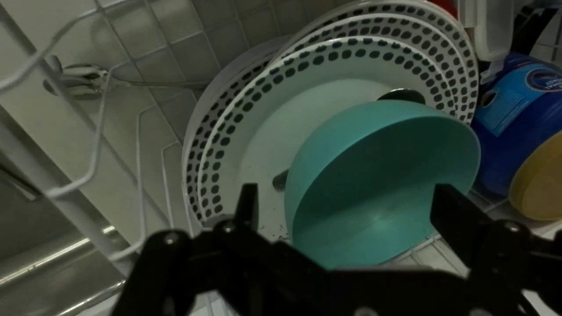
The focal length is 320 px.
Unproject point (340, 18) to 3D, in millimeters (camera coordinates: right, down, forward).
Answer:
(44, -110, 251)

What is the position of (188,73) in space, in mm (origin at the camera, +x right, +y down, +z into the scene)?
(-90, -81, 305)

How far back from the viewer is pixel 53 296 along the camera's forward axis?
43.3 centimetres

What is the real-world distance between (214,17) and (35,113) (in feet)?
0.572

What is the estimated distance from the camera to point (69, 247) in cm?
47.1

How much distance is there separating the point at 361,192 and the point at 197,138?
153 millimetres

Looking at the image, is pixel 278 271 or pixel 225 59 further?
pixel 225 59

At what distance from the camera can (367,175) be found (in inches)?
11.11

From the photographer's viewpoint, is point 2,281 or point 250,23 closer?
point 250,23

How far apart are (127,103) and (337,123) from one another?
198 mm

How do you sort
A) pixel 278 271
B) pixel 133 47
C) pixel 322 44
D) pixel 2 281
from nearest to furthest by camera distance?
pixel 278 271 < pixel 322 44 < pixel 133 47 < pixel 2 281

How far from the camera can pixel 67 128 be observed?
29.1 cm

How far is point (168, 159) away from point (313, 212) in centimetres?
16.4

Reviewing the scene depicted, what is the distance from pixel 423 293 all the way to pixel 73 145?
1.048 ft

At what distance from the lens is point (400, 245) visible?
0.291 metres

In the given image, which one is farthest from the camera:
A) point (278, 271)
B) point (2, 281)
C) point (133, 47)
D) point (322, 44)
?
point (2, 281)

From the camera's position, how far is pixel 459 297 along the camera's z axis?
7.8cm

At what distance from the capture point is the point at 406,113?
212mm

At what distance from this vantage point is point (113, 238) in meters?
0.481

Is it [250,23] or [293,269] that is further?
[250,23]

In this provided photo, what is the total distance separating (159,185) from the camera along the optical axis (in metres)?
0.351

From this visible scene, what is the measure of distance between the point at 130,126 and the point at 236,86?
0.119 m

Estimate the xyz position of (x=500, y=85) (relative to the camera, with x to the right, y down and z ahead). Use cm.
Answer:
(26.7, -9.1, 39.6)
